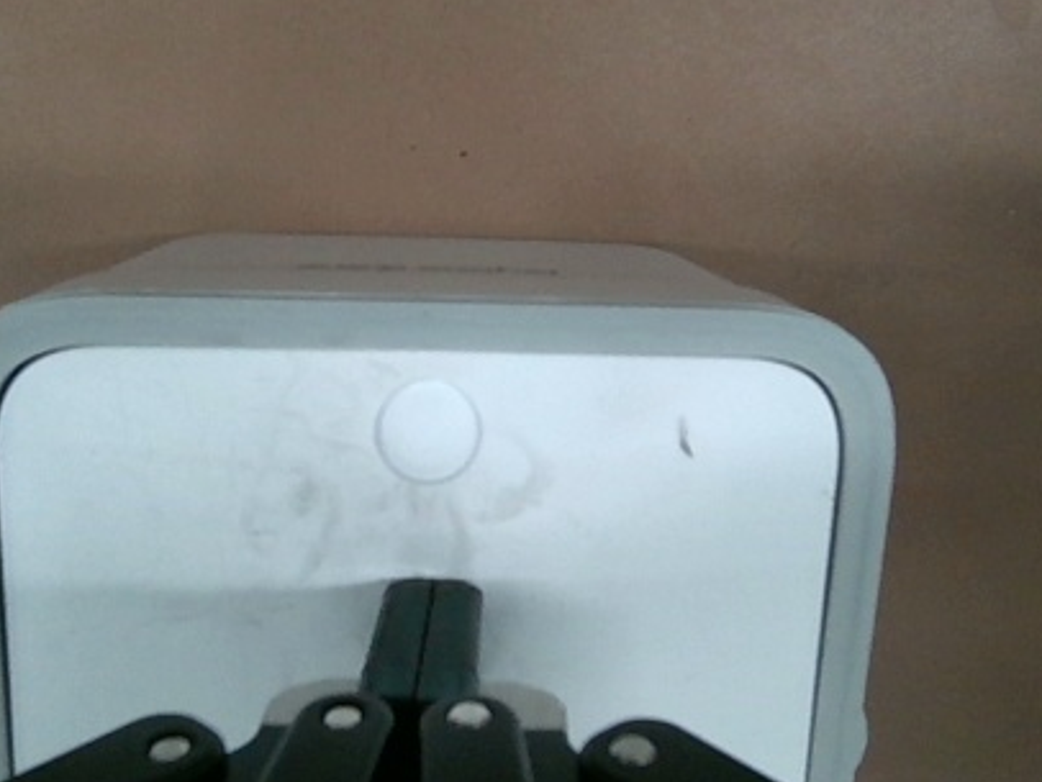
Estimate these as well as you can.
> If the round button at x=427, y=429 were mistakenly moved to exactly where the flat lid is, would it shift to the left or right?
left
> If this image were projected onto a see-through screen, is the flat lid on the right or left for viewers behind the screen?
right
